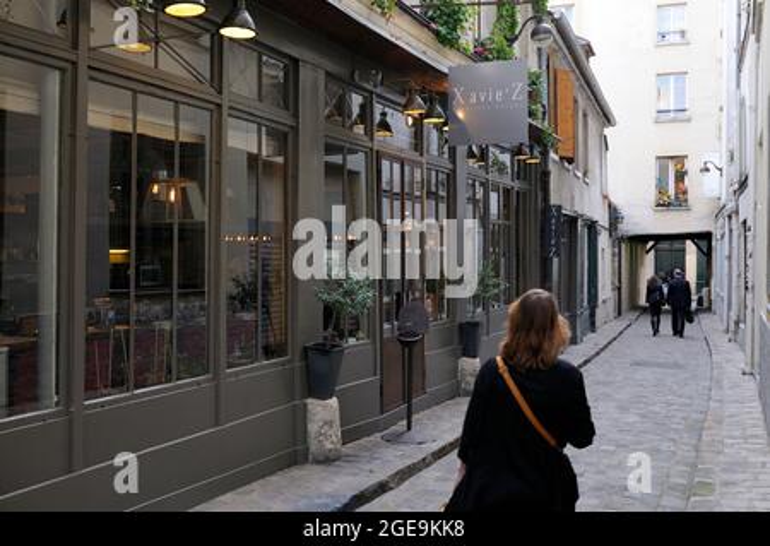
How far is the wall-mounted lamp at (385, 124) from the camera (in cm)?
975.0
